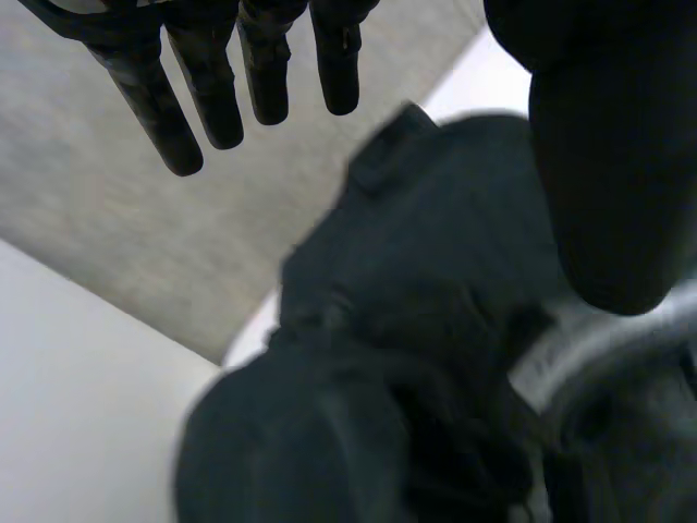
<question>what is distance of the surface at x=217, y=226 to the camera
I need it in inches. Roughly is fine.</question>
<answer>Approximately 20 inches</answer>
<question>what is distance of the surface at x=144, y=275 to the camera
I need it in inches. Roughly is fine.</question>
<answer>Approximately 20 inches</answer>
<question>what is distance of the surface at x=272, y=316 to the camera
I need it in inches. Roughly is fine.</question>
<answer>Approximately 21 inches</answer>
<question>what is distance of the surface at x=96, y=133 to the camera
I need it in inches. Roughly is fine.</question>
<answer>Approximately 18 inches</answer>
